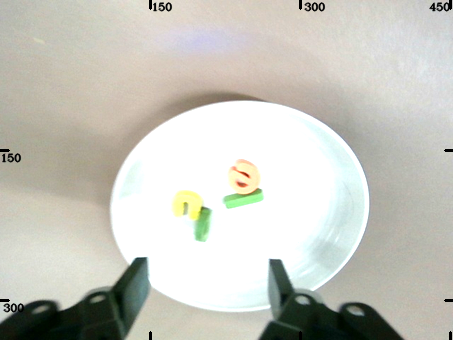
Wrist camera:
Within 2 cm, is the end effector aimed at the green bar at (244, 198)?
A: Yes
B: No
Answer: B
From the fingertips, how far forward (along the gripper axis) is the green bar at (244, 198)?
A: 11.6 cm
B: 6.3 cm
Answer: B
